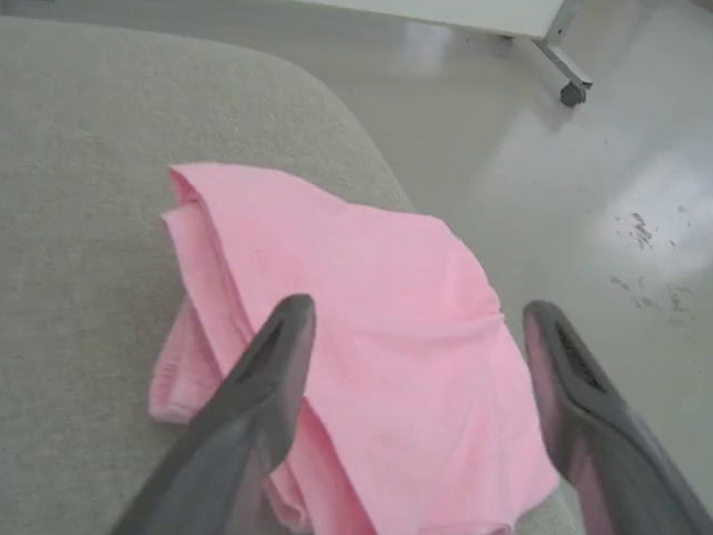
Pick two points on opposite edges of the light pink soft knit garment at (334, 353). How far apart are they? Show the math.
Actual span ≈ 16.5 cm
Endpoints: (177, 209), (516, 520)
Span in pixels = √((516 - 177)² + (520 - 209)²) = 460 px
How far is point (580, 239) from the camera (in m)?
1.10
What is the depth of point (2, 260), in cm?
20.4
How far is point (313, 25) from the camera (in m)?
1.25
